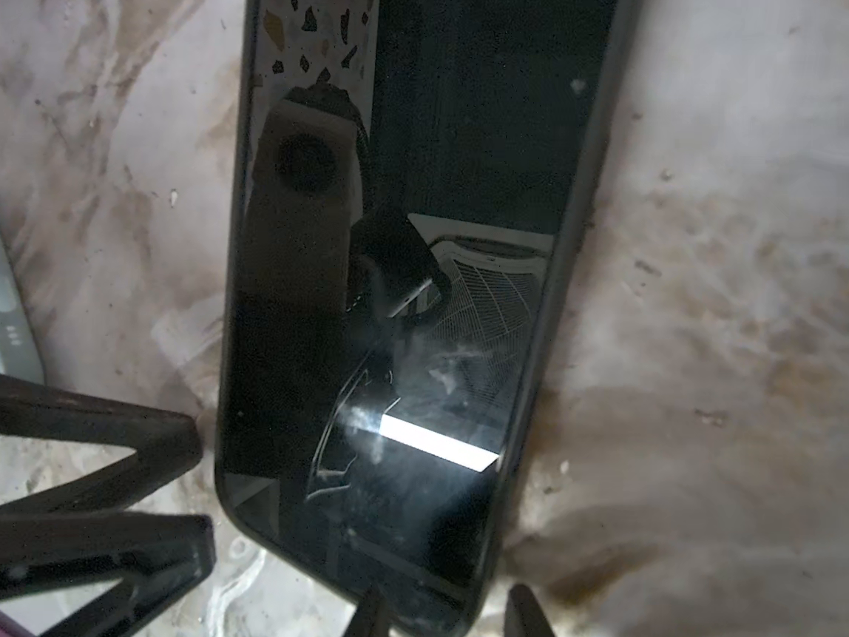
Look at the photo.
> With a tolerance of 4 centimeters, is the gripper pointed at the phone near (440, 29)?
No.
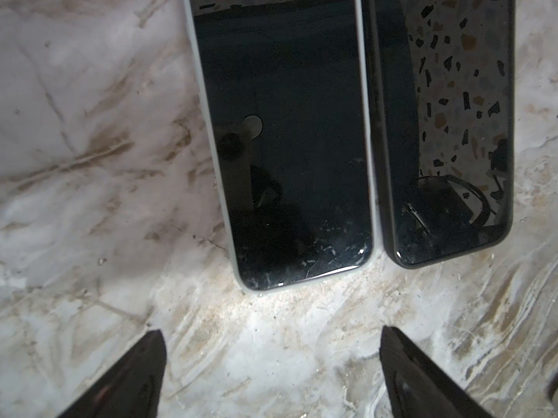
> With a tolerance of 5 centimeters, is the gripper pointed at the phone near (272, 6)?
No.
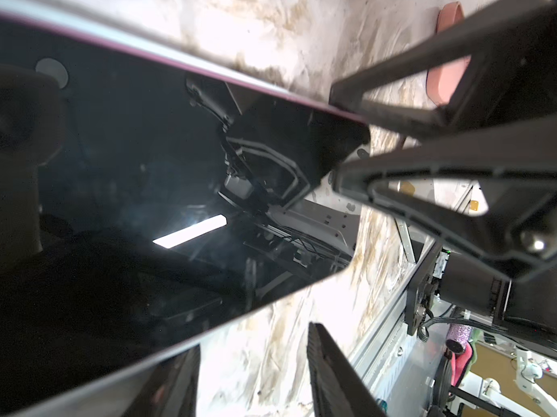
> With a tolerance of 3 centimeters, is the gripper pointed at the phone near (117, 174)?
No.
